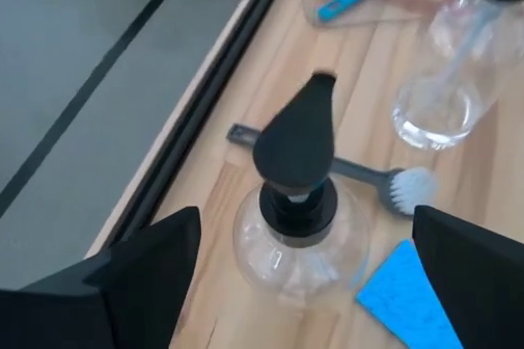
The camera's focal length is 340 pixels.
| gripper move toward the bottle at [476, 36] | right 115 millimetres, then up 60 millimetres, then forward 132 millimetres |
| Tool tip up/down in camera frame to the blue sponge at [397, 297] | down |
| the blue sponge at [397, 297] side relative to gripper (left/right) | right |
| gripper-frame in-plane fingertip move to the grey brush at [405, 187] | right 89 millimetres, then down 53 millimetres |
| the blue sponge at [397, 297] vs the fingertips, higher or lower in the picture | lower |
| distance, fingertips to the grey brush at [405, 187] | 182 millimetres |
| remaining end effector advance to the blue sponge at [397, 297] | 105 millimetres |
